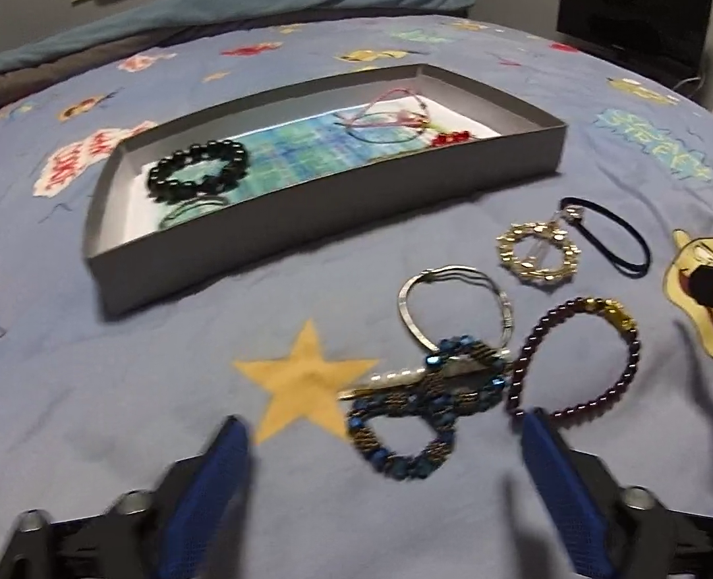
- est. distance the dark monitor at 637,12 to the yellow star at 301,378 (inches): 68.2
- closer: the yellow star at 301,378 or the grey tray at 321,220: yellow star
- camera-to-spot at 591,512 distance (inches): 2.5
- camera range to the dark monitor at 637,12 (inches): 38.6
- camera range to the spot at 289,389 (inches): 5.7
- less depth (the spot at 448,395 vs the spot at 256,257): spot at 448,395
